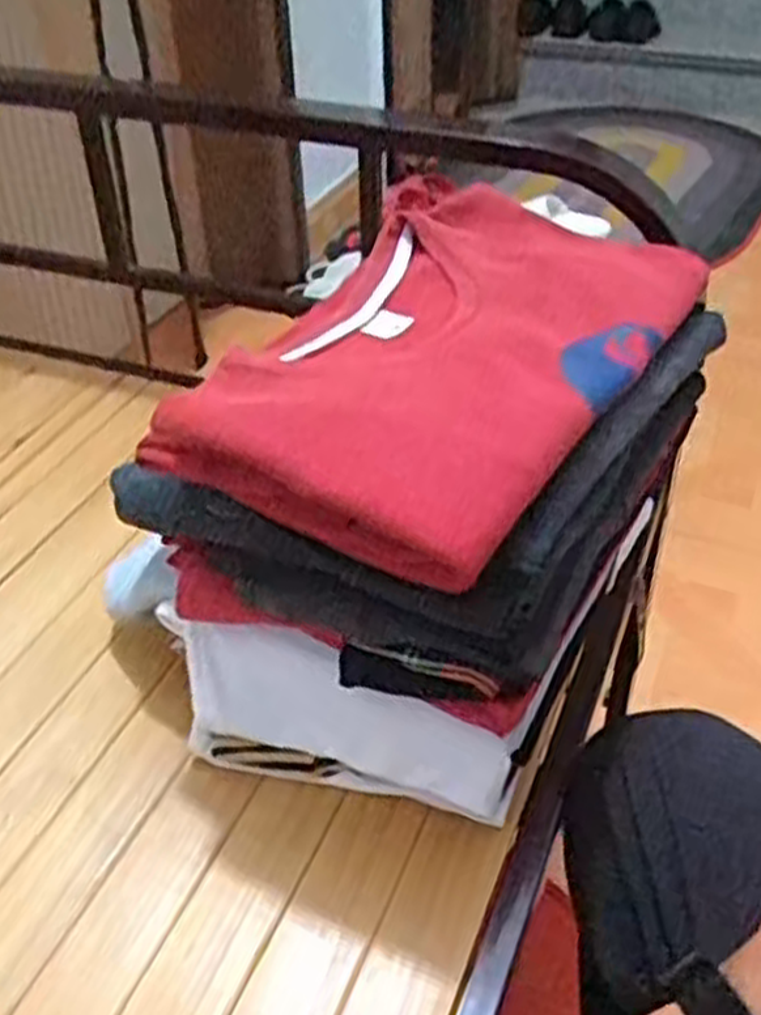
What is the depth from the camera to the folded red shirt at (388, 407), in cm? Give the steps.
Edges: (139, 463), (707, 270)
Actual span parallel to the image plane ~ 34.4 cm
Span in pixels = sqrt((707 - 139)**2 + (463 - 270)**2) = 600 px
Focal length ~ 990 px
Depth = focal length * actual span / span in pixels = 990 * 34.4 / 600 = 56.8 cm
